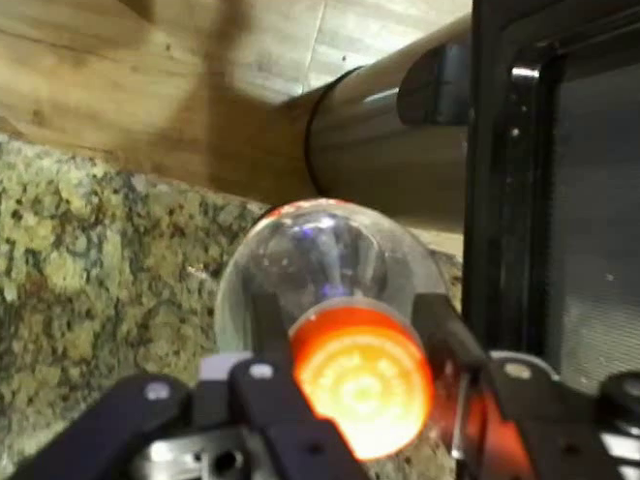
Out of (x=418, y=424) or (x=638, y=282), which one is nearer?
(x=418, y=424)

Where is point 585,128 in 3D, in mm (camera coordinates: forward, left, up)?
(369, -127, 54)

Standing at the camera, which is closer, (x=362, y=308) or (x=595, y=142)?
(x=362, y=308)

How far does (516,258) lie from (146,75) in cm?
97.5

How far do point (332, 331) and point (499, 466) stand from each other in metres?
0.046

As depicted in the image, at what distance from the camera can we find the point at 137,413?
11.0cm

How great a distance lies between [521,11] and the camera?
1.310 ft

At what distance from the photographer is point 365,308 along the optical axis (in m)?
0.159

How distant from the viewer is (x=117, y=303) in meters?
0.423

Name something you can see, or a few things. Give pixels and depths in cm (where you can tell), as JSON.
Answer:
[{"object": "brushed-steel bin", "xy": [389, 138]}, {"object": "red plastic cap", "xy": [365, 388], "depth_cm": 15.1}]

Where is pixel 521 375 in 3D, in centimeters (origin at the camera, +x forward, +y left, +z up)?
(13.4, -3.6, -2.5)

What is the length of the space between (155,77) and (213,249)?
34.93 inches

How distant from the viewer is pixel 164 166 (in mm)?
1256

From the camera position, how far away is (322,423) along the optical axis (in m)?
0.104

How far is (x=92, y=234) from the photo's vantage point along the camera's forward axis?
0.417 metres

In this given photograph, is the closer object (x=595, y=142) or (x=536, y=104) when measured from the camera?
(x=595, y=142)

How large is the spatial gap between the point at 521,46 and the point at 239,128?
3.060 feet

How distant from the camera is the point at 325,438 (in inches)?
3.92
